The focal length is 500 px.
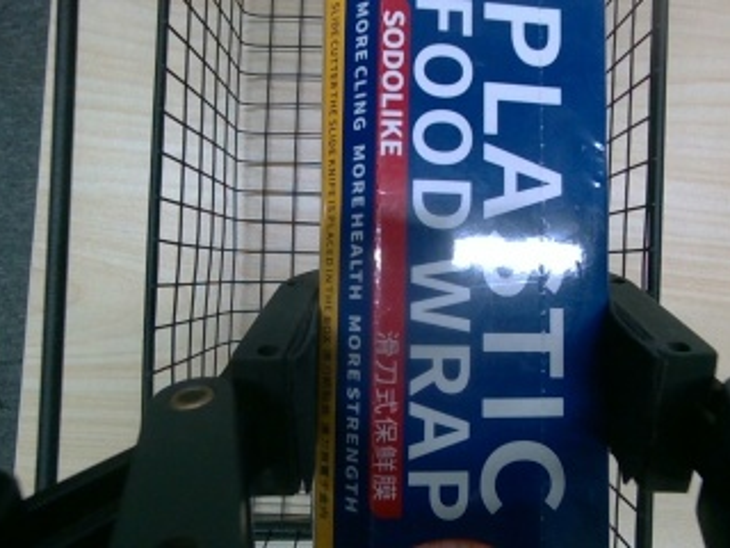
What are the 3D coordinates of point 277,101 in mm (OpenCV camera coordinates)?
(-39, -77, 224)

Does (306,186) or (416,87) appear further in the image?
(306,186)

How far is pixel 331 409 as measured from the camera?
3.10 inches

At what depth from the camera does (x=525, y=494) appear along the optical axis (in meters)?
0.075

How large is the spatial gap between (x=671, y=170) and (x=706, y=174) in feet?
0.054

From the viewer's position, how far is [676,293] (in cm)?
21.5

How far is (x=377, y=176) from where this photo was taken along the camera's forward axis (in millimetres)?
79

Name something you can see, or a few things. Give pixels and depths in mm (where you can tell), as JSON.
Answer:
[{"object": "blue plastic food wrap box", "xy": [480, 229], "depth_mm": 78}, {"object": "black wire basket", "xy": [195, 206]}]

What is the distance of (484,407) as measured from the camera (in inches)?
2.99

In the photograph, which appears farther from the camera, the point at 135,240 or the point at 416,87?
the point at 135,240

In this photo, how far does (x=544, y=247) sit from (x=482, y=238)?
0.010 metres

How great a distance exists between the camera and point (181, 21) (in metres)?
0.224

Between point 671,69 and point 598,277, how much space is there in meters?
0.194

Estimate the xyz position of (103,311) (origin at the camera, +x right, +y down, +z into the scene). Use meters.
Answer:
(-0.117, 0.017, 0.231)

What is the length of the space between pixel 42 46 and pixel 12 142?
18.0 cm

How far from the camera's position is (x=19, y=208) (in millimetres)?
941

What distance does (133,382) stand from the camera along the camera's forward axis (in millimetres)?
232

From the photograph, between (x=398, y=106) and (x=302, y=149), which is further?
(x=302, y=149)
